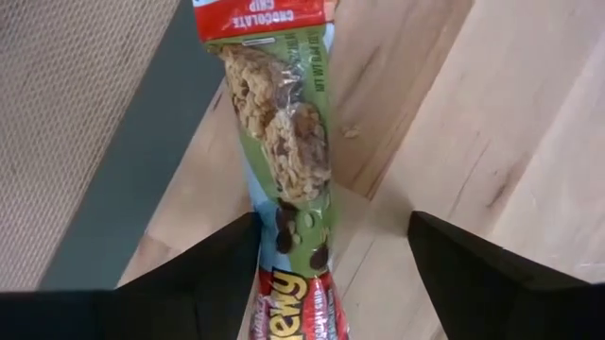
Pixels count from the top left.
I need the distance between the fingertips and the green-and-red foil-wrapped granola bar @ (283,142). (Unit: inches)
1.5 inches.
